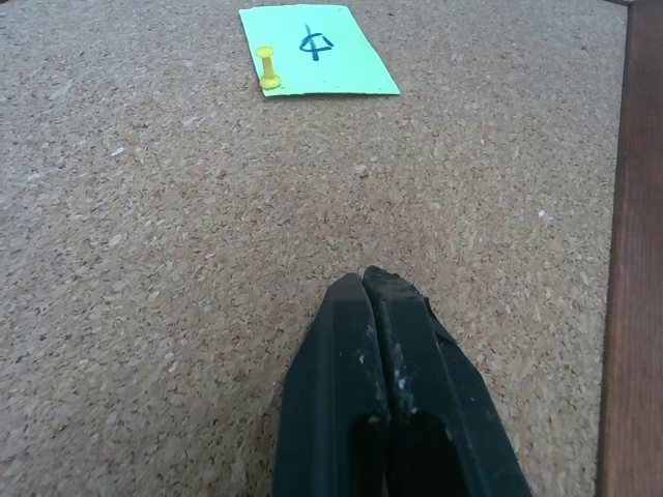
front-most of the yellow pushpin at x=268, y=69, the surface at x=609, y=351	The surface at x=609, y=351.
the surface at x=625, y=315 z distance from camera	4.1 in.
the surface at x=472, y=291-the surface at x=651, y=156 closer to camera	The surface at x=472, y=291.
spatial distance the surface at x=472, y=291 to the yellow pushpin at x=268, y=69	4.1 in.
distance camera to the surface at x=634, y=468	3.3 in.
